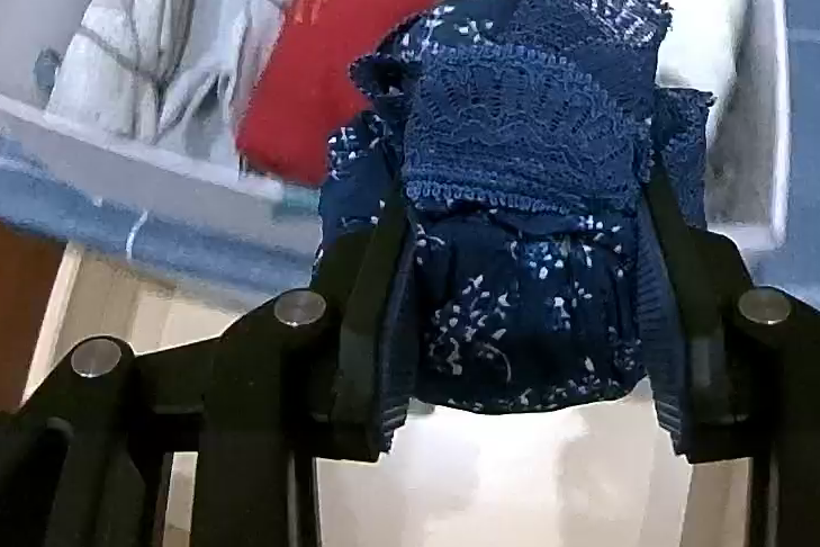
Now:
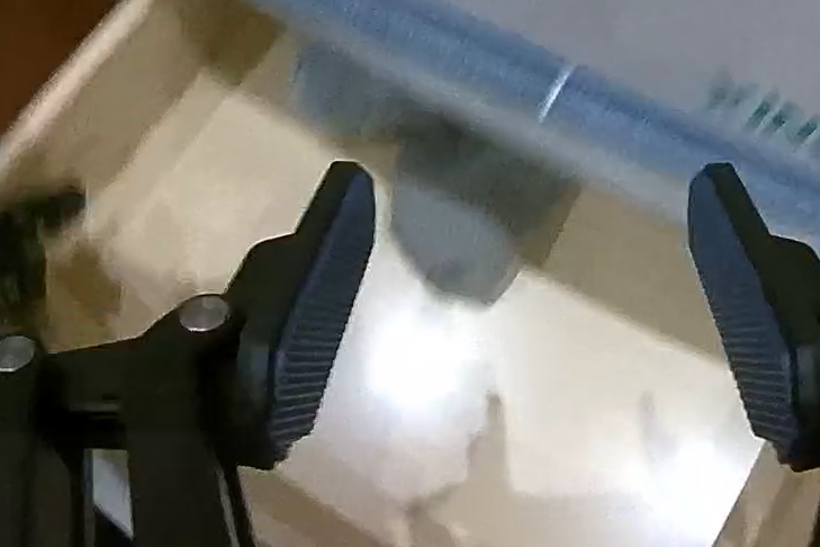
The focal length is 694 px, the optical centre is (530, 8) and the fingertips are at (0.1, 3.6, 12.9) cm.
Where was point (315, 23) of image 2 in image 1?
[197, 281]
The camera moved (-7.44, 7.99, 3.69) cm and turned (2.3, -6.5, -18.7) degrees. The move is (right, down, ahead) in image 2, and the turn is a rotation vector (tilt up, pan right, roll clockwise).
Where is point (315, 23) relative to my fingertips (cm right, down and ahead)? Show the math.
Same point in image 1: (197, 281)
Lens distortion: too large to triangulate
Depth by eye: about 25.0 cm
Right of the camera: about -8.0 cm
Down from the camera: about 0.6 cm
Offset = (right, down, depth) - fingertips = (-8.0, 0.6, 25.0) - (0.1, 3.6, 12.9) = (-8.1, -3.0, 12.1) cm
Would the fingertips close on that exact spot? no
